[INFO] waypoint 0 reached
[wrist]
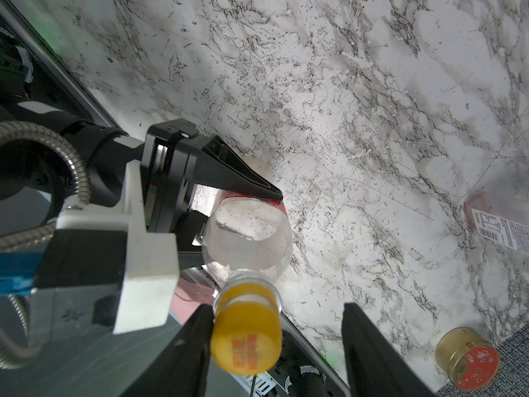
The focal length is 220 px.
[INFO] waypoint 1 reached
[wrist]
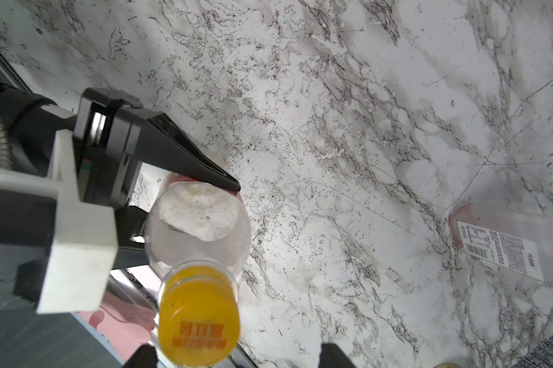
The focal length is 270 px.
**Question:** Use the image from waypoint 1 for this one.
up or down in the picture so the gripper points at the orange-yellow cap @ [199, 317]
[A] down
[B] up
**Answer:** B

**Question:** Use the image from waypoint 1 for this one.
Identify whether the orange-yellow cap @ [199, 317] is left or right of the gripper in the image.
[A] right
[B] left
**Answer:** B

